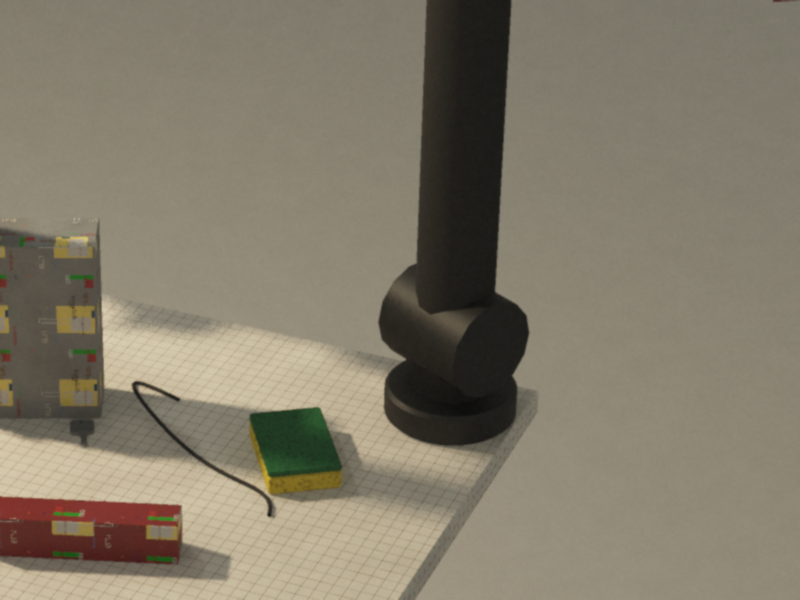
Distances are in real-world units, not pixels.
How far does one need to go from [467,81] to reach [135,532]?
0.532 meters

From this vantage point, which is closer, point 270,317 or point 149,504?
point 149,504

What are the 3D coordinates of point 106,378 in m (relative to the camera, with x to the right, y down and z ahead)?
(-0.311, 0.083, 2.788)

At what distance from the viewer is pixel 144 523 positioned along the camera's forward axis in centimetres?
247.9

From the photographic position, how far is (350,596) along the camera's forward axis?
8.072 ft

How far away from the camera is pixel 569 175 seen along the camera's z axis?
17.188ft

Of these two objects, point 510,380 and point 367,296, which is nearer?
point 510,380

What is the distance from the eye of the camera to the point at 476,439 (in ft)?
8.824

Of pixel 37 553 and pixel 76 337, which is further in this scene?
pixel 76 337

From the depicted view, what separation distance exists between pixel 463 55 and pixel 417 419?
0.398 meters

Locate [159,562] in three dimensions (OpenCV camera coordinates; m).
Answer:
(-0.228, 0.249, 2.496)

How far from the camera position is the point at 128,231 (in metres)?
4.983

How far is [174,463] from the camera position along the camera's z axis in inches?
104.29

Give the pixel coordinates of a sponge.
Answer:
(295, 450)

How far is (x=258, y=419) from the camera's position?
2675mm

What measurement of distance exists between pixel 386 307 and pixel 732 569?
153.5 centimetres

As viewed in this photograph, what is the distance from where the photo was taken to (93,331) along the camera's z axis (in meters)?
2.666

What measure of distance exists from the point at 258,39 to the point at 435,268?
3.212 m
